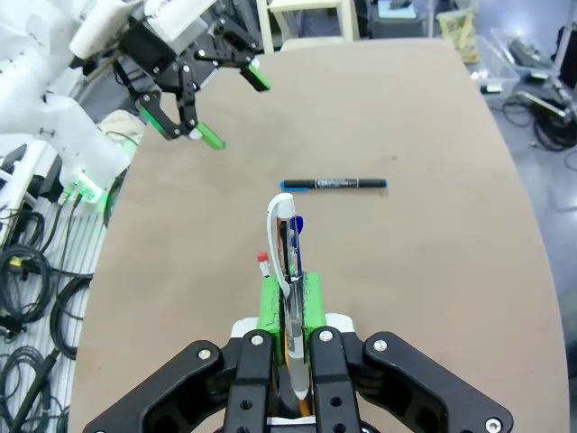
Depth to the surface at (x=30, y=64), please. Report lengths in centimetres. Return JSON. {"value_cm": 40.8}
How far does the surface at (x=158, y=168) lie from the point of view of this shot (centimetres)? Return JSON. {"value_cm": 49.2}
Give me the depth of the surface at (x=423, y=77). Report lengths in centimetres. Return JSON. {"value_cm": 47.0}
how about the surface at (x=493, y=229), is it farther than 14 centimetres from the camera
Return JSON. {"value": true}
